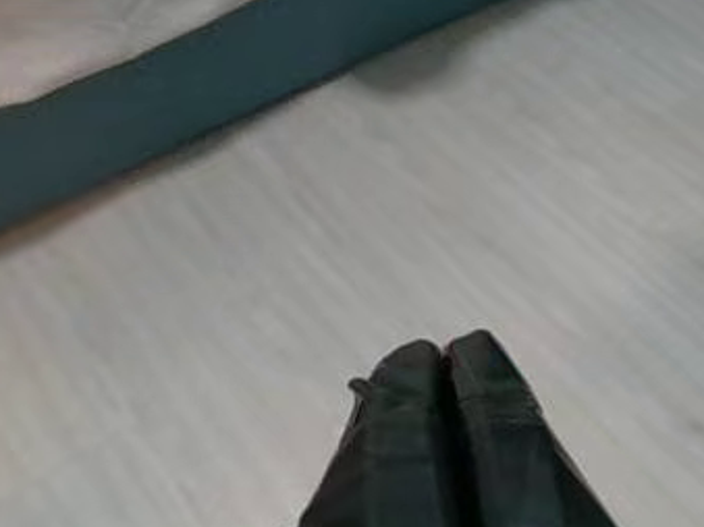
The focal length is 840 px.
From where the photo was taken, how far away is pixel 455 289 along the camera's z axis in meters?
1.002

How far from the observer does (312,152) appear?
45.62 inches

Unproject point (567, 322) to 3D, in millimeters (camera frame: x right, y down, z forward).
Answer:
(248, 68, 965)

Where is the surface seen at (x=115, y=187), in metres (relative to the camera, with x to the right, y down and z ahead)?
(-0.309, -0.099, 1.103)

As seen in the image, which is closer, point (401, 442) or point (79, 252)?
point (401, 442)

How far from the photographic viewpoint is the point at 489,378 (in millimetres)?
89

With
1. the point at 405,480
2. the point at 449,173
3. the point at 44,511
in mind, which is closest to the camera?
the point at 405,480

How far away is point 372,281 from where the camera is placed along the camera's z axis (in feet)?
3.340

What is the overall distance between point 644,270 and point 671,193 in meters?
0.147

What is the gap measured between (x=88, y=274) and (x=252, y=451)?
0.307m

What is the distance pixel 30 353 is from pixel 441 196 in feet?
1.768

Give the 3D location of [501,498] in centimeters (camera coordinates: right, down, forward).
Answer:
(1.3, 2.0, 7.1)

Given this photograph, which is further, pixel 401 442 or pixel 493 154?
pixel 493 154

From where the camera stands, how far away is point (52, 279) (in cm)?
100.7

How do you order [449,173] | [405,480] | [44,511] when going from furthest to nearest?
1. [449,173]
2. [44,511]
3. [405,480]

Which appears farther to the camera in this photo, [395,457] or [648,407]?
[648,407]

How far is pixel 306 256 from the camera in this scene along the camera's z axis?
104.5 centimetres

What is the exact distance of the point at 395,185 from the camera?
1122 mm

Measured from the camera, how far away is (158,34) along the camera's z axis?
2.928 feet

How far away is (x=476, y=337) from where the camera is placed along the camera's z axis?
0.102 metres

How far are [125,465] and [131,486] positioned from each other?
2.5 cm

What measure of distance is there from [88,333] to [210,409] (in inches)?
6.89

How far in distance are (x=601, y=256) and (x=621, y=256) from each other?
0.026 meters
